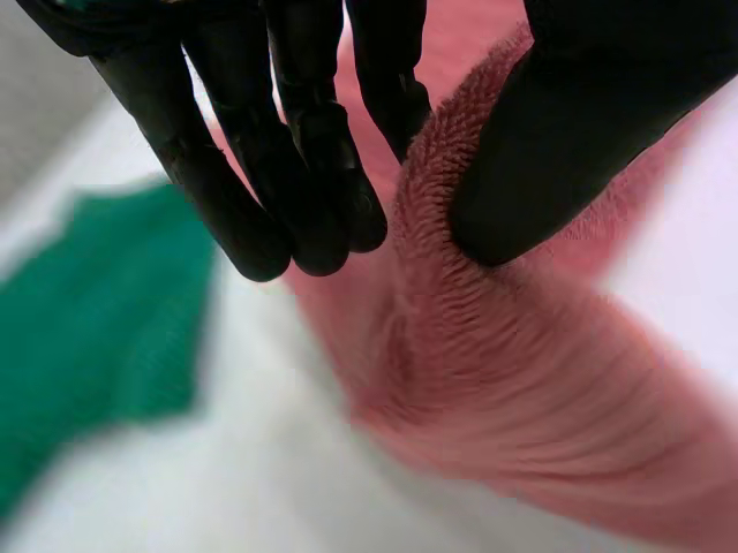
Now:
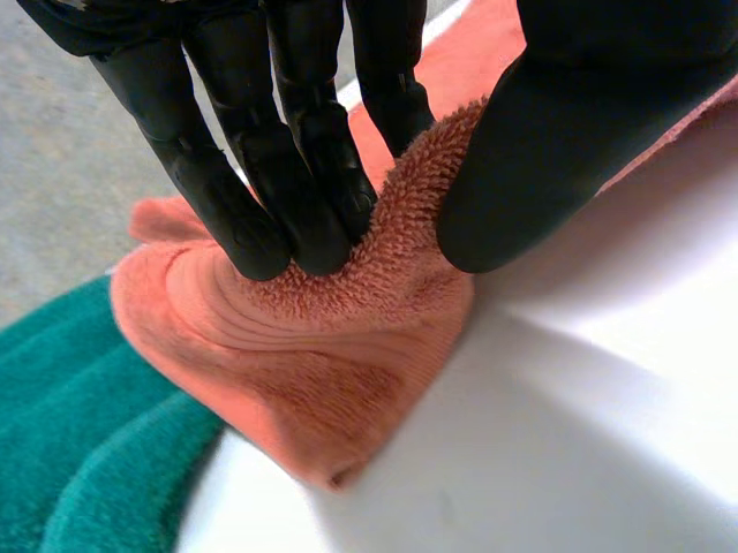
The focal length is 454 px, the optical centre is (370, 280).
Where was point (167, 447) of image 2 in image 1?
[175, 342]
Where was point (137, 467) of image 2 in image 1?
[161, 356]
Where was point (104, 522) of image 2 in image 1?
[153, 388]
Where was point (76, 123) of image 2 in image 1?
out of view
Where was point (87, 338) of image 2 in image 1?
[69, 279]
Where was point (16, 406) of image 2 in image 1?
[42, 336]
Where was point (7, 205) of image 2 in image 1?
out of view
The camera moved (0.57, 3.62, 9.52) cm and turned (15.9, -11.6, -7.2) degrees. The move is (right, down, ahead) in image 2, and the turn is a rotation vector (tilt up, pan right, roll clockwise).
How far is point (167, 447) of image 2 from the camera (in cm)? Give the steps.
Match in image 1: (175, 342)
Lens distortion: small
With the camera's turn undone = (175, 342) rotated by (-15.9, 11.6, 7.2) degrees = (253, 450)
Disparity in x = 253 - 167 = 86 px
Pixels from centre = 253 - 370 = -117 px
Depth = (focal length * move right - pixels from centre * move ahead) / disparity = (454 * 0.57 - (-117) * 9.52) / 86 = (258.78 - (-1113.84)) / 86 = 1372.62 / 86 = 16.0 cm
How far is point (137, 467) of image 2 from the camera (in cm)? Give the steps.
Match in image 1: (161, 356)
Lens distortion: small
With the camera's turn undone = (161, 356) rotated by (-15.9, 11.6, 7.2) degrees = (237, 462)
Disparity in x = 237 - 137 = 100 px
Pixels from centre = 237 - 370 = -133 px
Depth = (focal length * move right - pixels from centre * move ahead) / disparity = (454 * 0.57 - (-133) * 9.52) / 100 = (258.78 - (-1266.16)) / 100 = 1524.94 / 100 = 15.2 cm
